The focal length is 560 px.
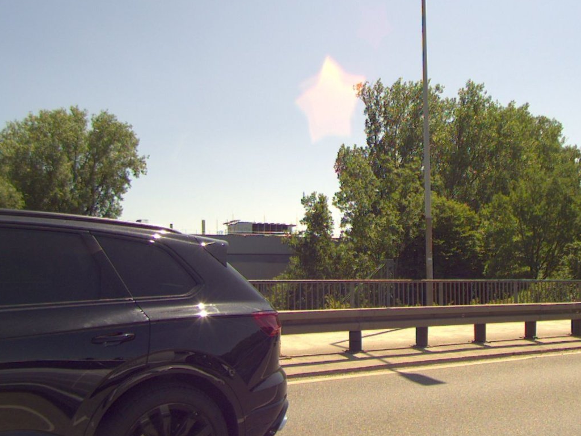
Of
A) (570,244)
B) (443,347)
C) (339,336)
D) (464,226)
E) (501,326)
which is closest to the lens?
(443,347)

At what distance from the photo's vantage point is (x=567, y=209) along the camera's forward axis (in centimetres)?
4306

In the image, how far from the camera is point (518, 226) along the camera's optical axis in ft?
147

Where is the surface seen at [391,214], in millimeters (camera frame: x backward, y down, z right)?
(-41887, -246, 7592)

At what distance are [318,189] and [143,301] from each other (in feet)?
138

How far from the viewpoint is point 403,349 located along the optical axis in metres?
8.29

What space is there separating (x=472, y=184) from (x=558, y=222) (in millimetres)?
30537

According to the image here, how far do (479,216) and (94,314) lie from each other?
49.2 meters

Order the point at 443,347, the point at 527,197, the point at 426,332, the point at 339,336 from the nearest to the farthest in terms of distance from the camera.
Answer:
1. the point at 443,347
2. the point at 339,336
3. the point at 426,332
4. the point at 527,197

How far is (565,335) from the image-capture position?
1006 cm

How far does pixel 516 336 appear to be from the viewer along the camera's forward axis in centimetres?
978

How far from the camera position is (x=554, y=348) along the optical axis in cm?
915

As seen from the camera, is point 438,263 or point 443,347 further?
point 438,263

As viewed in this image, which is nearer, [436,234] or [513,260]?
[513,260]

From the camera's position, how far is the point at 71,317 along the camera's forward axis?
299 cm

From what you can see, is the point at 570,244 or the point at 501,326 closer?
the point at 501,326

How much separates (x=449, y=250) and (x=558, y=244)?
8434mm

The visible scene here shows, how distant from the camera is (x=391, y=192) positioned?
143ft

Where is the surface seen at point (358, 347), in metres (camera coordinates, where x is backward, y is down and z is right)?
(-8.30, 1.88, 1.03)

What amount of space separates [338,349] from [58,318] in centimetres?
564

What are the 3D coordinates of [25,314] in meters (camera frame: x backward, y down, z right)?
(-2.86, 0.47, -1.34)

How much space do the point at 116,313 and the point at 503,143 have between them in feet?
234

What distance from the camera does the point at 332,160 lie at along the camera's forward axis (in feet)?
250
